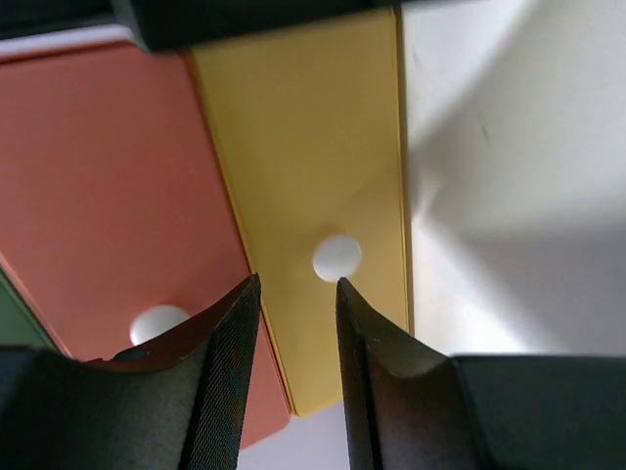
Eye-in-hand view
Between the surface at 332,179 and the surface at 361,287, how far is it? Use inches. Reply in plain English.
My estimate is 2.2in.

Between the surface at 440,151 and the surface at 326,38, how far is it? Use inches. Reply in plain English.
My estimate is 2.2in.

Between the surface at 475,145 and the surface at 118,136, how far is it? Use inches. Reply in plain English.
My estimate is 4.3in.

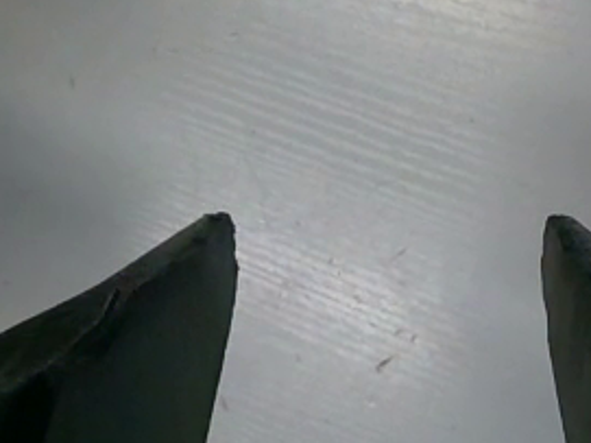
Between the surface at 25,147 and the surface at 439,389, how far is it? Use inches. Reply in plain English.
My estimate is 6.7in.

Between the surface at 295,417 and the surface at 478,376, how far is it? Use inches. Reply in plain English.
My estimate is 2.5in.

Between the surface at 258,5 and the surface at 465,166, how far is it? Use inches. Reply in plain English.
My estimate is 3.5in.

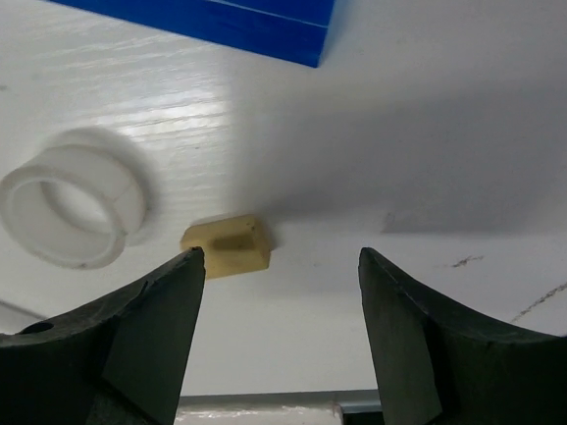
Between the surface at 339,255 and the surface at 396,289, how far is it? Use inches. Reply in plain English.
My estimate is 2.8in.

Between the surface at 284,98 and the surface at 159,133, how far is it? Use inches. Reply in plain English.
My estimate is 2.0in.

Between the surface at 432,424 and the surface at 544,301, how far is it? Use inches. Reply in plain English.
My estimate is 5.4in.

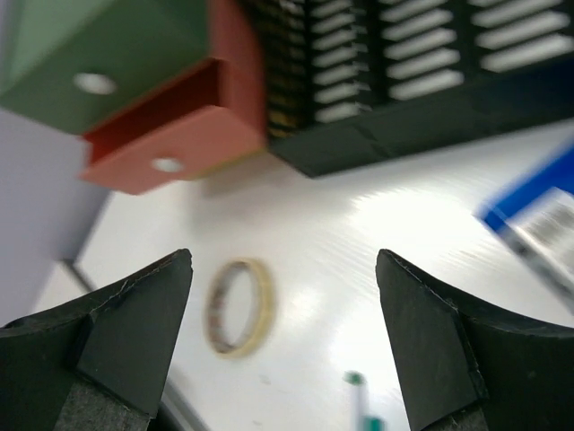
Between the surface at 381,382 and the surface at 385,196, how far is it? Use inches. Reply in plain English.
My estimate is 6.4in.

Between the surface at 80,115 and the surface at 300,297, how far is it? Use inches. Reply in plain English.
My estimate is 10.6in.

Between the surface at 531,179 and the surface at 158,61, how far is it? Use inches. Reply in plain English.
My estimate is 11.7in.

